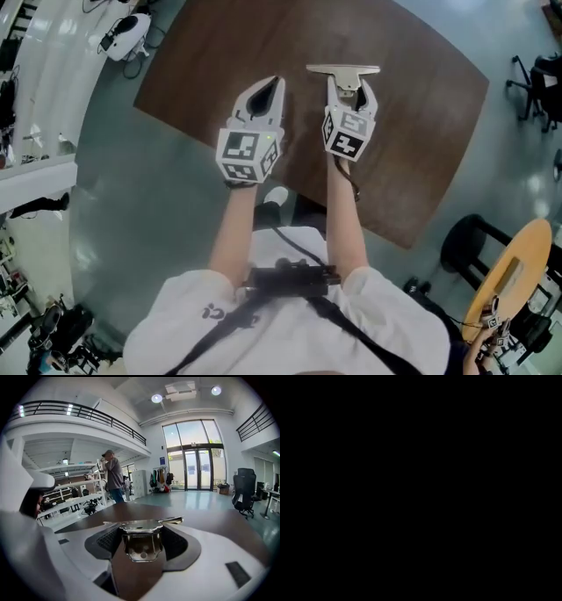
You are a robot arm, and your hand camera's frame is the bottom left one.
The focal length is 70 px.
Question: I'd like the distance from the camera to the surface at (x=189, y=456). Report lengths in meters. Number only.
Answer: 3.09

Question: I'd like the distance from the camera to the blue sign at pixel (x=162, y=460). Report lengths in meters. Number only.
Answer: 3.66

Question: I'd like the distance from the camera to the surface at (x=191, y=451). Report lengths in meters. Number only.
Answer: 2.94

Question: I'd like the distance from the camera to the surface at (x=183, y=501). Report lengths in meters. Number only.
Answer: 2.29

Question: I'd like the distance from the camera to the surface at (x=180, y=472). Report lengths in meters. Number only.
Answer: 3.56

